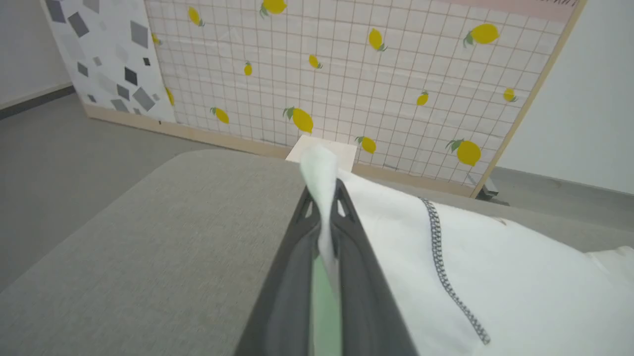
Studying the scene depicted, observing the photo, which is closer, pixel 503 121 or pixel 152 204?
pixel 152 204

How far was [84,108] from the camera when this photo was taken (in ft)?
3.686

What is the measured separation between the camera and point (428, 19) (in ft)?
2.096

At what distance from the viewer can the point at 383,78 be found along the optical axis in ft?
2.462

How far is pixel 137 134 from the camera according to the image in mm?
1092

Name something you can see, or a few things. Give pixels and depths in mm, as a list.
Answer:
- floor (50, 163): 893 mm
- speckled board (99, 49): 914 mm
- lemon-tile board (347, 73): 767 mm

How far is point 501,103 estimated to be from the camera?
0.703m

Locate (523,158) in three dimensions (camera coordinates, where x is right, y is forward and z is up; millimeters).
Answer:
(852, 961, 38)

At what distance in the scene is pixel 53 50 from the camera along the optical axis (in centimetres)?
123.3

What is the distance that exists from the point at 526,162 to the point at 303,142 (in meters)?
0.921

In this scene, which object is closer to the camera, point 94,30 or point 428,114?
point 428,114

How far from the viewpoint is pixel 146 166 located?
91.6 cm

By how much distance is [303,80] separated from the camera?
2.660 feet

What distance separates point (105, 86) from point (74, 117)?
38.0 centimetres

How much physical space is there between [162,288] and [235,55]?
2.580 ft

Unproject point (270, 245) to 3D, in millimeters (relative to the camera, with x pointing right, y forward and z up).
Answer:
(-52, 272, -87)

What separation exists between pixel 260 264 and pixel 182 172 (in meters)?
0.229

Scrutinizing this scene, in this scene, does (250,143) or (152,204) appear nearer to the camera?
(152,204)
